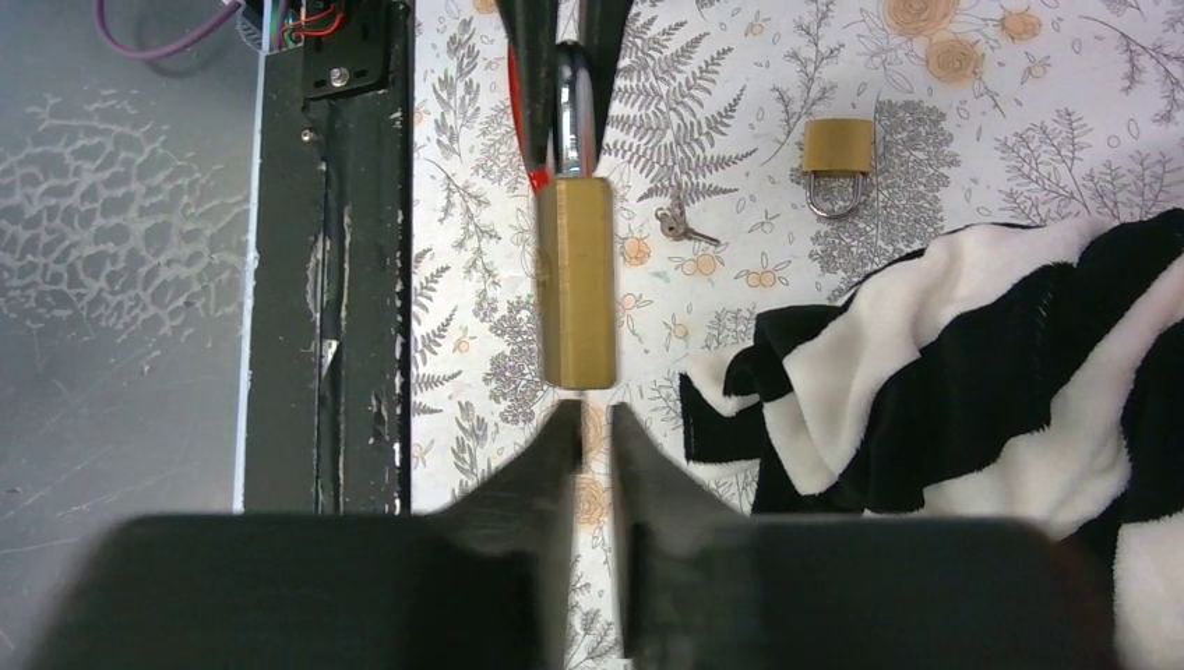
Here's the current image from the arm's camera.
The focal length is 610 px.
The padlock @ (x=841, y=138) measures 38 mm across.
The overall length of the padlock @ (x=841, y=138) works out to 55 mm.
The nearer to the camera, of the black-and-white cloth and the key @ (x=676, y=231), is the black-and-white cloth.
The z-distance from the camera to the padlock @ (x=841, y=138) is 341 mm.
